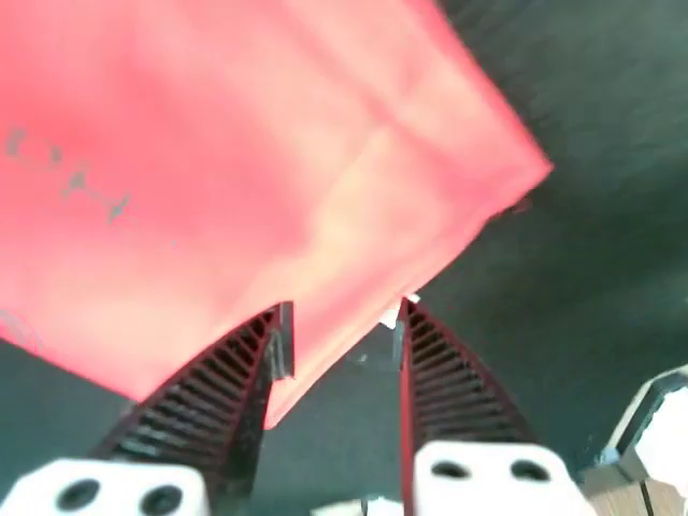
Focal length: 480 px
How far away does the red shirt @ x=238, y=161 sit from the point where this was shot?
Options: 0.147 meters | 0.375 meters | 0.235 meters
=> 0.147 meters
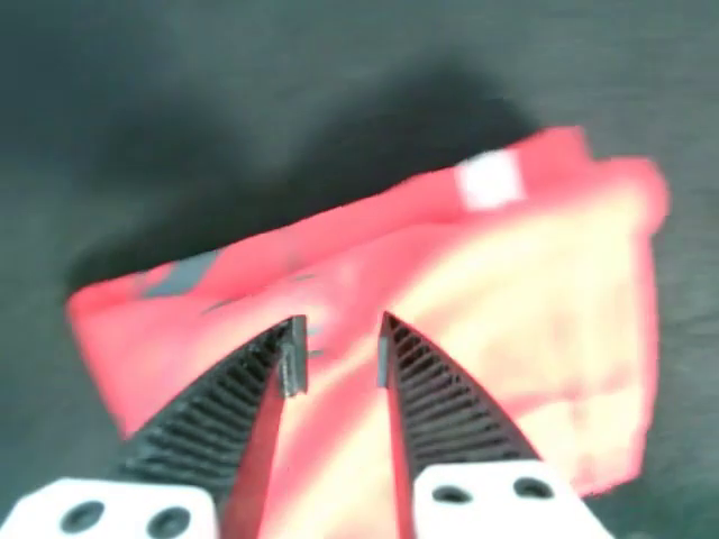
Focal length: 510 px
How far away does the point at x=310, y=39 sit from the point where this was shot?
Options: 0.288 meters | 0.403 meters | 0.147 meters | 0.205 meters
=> 0.147 meters
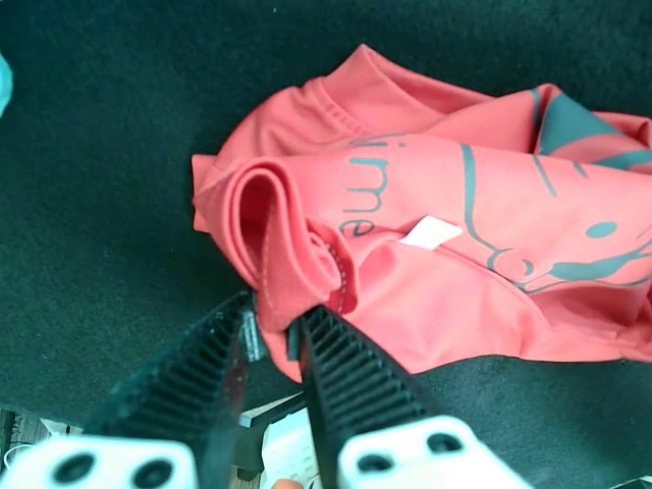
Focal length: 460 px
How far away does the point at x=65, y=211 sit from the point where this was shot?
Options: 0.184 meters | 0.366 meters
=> 0.184 meters
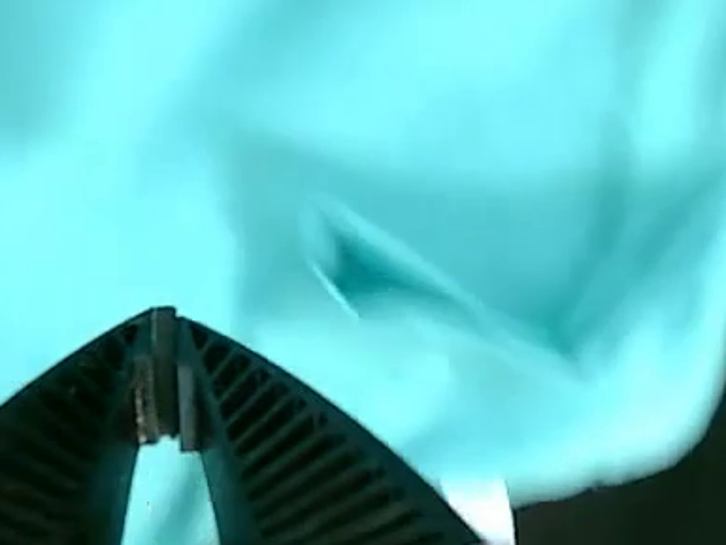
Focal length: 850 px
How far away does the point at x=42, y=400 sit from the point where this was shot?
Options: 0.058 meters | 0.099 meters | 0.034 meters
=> 0.099 meters
